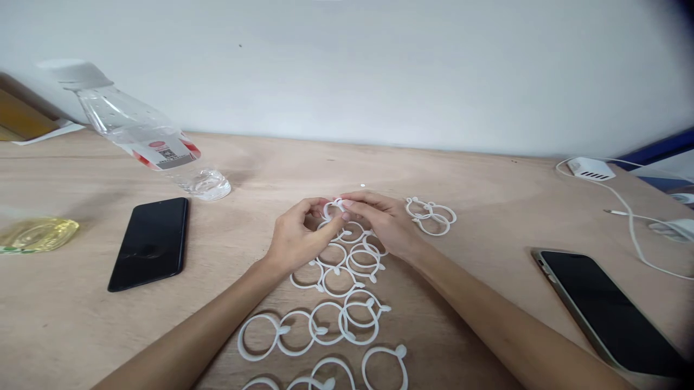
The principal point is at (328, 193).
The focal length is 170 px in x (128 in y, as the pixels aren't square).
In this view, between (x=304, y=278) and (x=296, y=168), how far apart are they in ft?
0.88

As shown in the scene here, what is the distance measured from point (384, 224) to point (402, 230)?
0.02 meters

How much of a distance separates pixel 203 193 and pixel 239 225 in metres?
0.11

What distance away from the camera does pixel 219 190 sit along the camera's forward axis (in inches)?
11.96

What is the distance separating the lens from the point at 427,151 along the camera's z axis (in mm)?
423

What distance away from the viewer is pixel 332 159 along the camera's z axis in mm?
389

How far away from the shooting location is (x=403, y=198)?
321mm

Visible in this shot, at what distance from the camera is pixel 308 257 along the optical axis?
193mm

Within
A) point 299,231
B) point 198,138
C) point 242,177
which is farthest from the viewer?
point 198,138

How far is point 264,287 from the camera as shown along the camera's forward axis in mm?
176

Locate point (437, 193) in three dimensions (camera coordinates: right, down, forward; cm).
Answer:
(21.6, 0.1, 33.3)

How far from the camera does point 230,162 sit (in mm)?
377

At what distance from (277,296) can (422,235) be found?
238 millimetres

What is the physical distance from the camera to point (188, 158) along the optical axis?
0.22 meters

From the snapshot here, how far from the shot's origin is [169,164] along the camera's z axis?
20.9cm

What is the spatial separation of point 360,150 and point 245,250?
0.36m

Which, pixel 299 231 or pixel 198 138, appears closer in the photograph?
pixel 299 231

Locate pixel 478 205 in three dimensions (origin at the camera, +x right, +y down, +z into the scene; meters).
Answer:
(0.286, 0.030, 0.320)

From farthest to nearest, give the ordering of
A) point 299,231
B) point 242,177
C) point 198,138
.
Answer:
point 198,138 > point 242,177 > point 299,231

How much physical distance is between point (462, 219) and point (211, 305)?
383mm

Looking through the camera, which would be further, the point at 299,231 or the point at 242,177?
the point at 242,177

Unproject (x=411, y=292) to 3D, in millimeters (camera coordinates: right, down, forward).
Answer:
(108, 168, 216)
